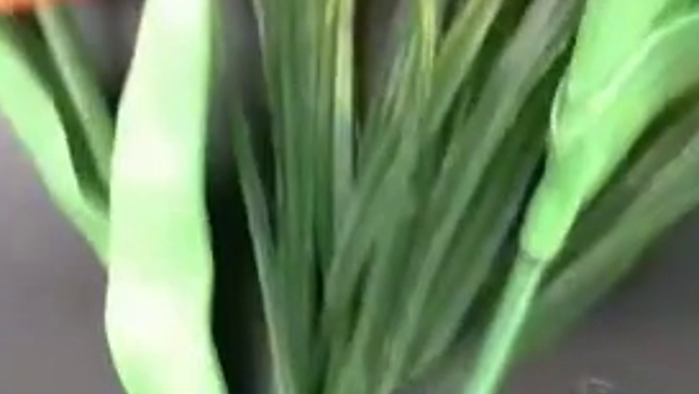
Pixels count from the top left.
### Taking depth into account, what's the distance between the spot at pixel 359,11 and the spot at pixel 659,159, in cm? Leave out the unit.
5.0

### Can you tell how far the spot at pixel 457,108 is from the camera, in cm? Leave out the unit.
12.3

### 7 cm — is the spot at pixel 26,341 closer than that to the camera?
no

